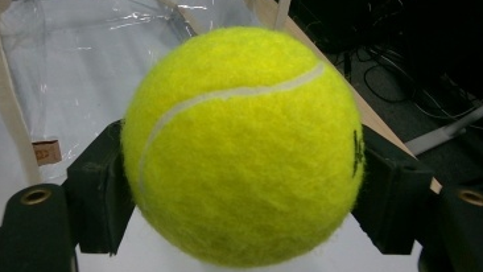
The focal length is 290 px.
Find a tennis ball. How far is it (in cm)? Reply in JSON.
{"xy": [243, 132], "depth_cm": 5.8}
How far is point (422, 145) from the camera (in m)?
1.307
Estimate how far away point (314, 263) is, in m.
0.265
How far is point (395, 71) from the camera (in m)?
1.629
